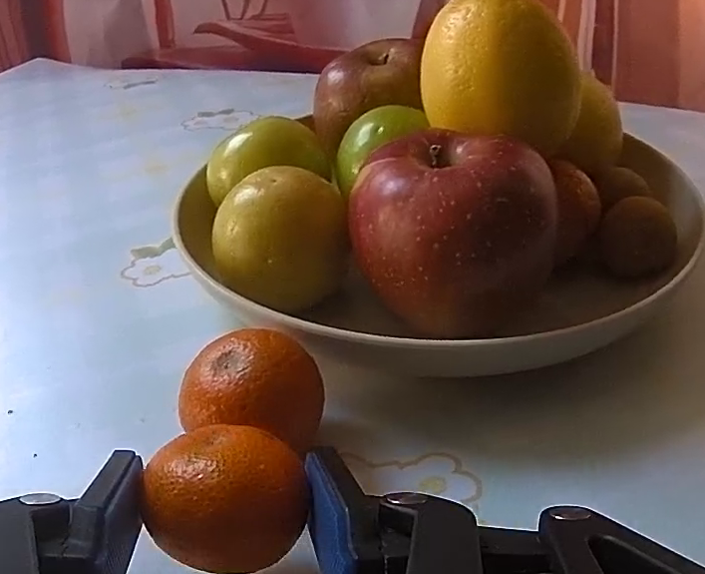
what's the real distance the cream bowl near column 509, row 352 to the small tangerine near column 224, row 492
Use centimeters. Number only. 9.5
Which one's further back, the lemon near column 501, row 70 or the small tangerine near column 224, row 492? lemon
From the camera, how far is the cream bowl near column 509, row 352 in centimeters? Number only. 18.9
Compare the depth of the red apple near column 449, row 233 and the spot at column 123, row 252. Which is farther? spot at column 123, row 252
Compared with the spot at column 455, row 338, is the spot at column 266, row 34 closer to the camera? Nope.
